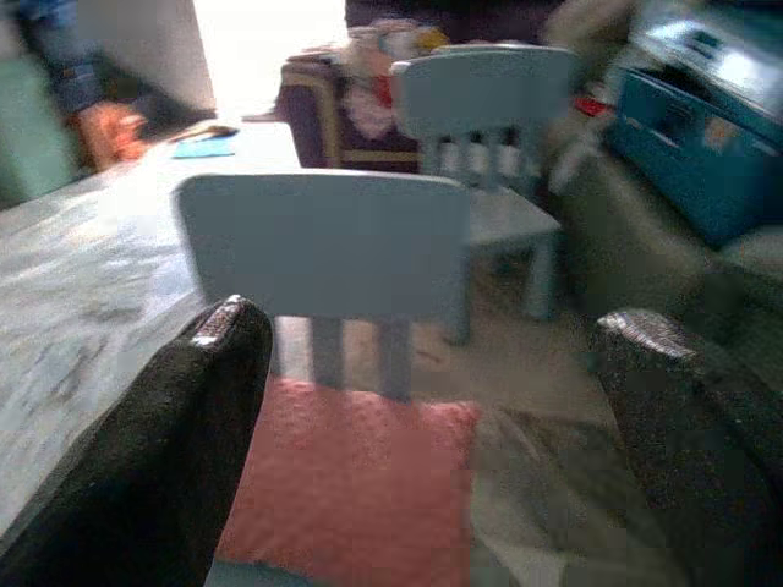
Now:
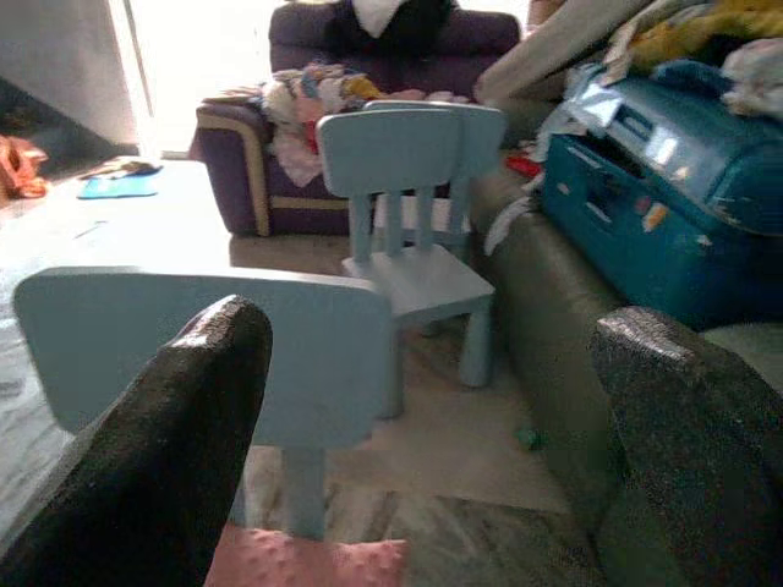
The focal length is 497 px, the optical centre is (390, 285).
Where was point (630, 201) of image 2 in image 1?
[699, 124]
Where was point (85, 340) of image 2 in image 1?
[225, 229]
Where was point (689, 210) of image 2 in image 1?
[758, 125]
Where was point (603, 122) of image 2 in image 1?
[675, 51]
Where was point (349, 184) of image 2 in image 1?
[424, 124]
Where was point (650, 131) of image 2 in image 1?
[723, 53]
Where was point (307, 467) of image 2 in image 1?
[397, 341]
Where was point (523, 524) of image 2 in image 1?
[582, 435]
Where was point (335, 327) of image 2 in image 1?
[424, 215]
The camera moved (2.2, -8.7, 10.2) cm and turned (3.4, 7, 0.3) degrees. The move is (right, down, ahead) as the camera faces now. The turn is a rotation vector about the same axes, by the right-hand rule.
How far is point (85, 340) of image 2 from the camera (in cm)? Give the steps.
Same point in image 1: (225, 229)
Lens distortion: small
With the camera's turn undone = (225, 229) rotated by (-3.4, -7, -0.3) degrees = (155, 258)
Shift in y = 258 - 340 = -82 px
Pixels from centre = 258 - 285 = -27 px
Depth = (focal length × move down - pixels from centre × move ahead) / shift = (497 × (-8.7) - (-27) × 10.2) / (-82) = (-4323.9 - (-275.4)) / (-82) = -4048.5 / (-82) = 49.4 cm
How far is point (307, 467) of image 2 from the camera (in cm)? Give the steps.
Same point in image 1: (397, 341)
Lens distortion: small
With the camera's turn undone = (397, 341) rotated by (-3.4, -7, -0.3) degrees = (336, 372)
Shift in y = 372 - 467 = -95 px
Pixels from centre = 372 - 285 = 87 px
Depth = (focal length × move down - pixels from centre × move ahead) / shift = (497 × (-8.7) - 87 × 10.2) / (-95) = (-4323.9 - 887.4) / (-95) = -5211.3 / (-95) = 54.9 cm
